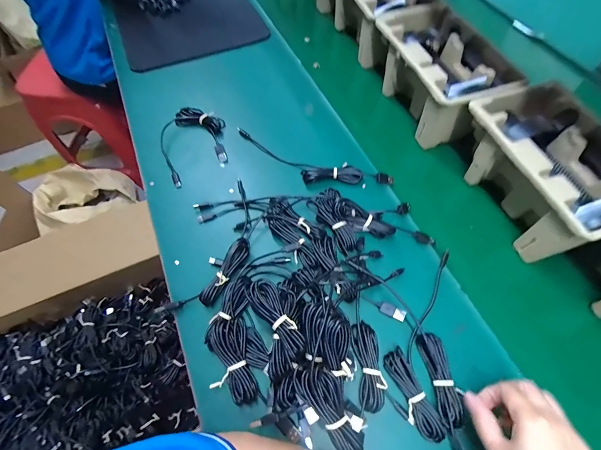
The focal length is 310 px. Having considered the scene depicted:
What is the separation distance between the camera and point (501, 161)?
1.385ft

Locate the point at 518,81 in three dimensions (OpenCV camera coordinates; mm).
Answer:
(314, -208, 443)

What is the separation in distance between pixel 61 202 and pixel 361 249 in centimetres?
121.0

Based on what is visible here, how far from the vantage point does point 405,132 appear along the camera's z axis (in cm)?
56.4

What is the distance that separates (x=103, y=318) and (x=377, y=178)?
0.66 meters

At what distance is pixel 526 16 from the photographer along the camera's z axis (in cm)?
69.2

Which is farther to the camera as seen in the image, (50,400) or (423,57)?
(50,400)

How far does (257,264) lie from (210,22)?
2.345 ft

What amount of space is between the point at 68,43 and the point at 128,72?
461 millimetres

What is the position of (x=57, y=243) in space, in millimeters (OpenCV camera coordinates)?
(-650, 48, 825)

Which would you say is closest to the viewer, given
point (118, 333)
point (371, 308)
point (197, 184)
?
point (371, 308)

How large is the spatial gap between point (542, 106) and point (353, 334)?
42.5 centimetres

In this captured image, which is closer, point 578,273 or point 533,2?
point 578,273

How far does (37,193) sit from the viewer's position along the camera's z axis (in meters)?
1.12

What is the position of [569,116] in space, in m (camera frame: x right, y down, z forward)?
(0.362, -0.146, 0.413)

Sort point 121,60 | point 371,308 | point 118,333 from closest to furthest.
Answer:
point 371,308 → point 121,60 → point 118,333

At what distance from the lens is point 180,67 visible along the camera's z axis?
2.164ft

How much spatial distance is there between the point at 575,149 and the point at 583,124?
43mm

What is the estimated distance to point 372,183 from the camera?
476 millimetres

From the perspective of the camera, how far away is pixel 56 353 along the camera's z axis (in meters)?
0.63

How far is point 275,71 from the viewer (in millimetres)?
661

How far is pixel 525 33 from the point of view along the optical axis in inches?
26.62
